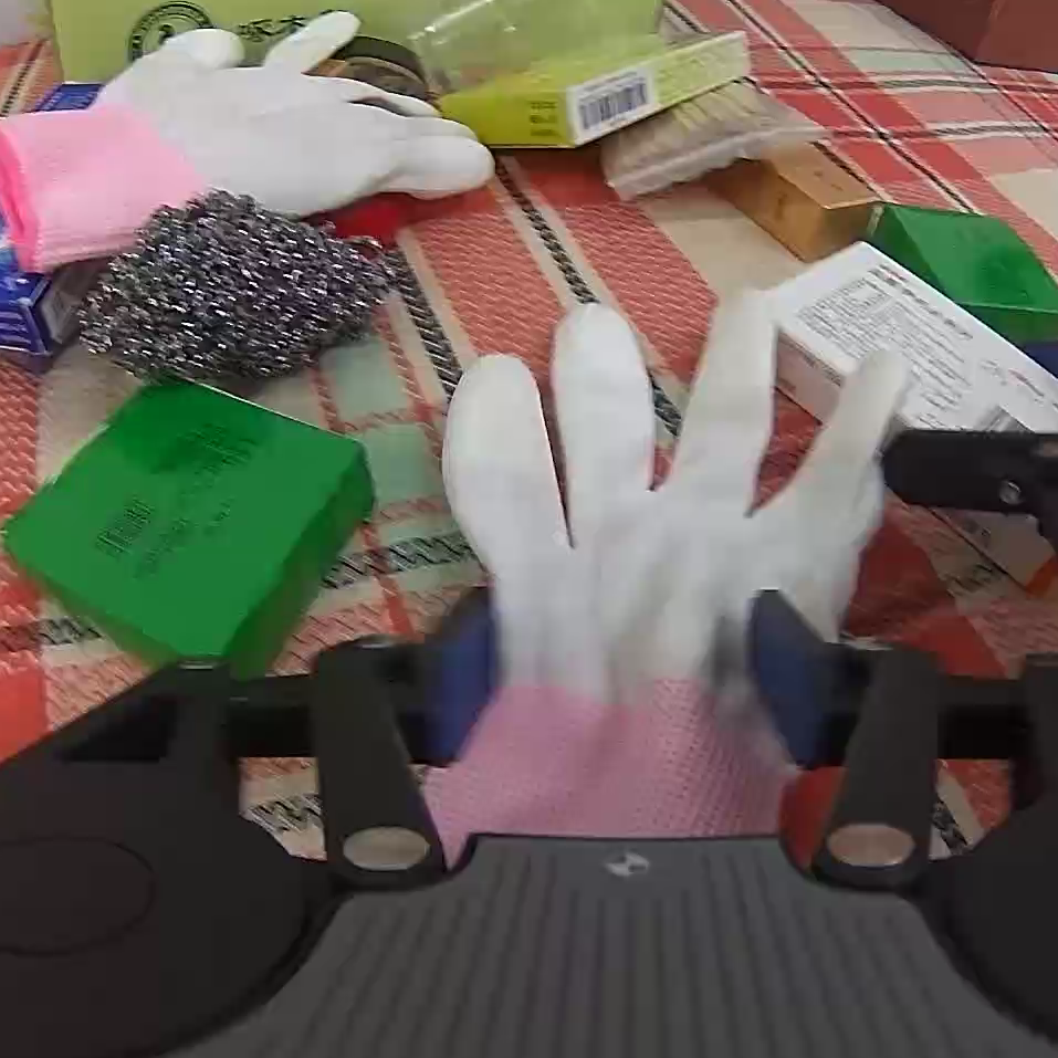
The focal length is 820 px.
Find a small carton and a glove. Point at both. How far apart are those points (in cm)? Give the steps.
Small carton: pixel (848, 306), depth: about 23.7 cm
Glove: pixel (621, 725), depth: about 13.2 cm
Offset in the image plane: about 10.7 cm
Depth offset = 23.7 - 13.2 = 10.5 cm
Total distance = sqrt(offset in the image plane^2 + depth offset^2) = sqrt(10.7^2 + 10.5^2) = 15.0 cm
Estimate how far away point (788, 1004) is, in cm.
4.3
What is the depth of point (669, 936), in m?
0.050
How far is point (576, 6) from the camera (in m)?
0.343
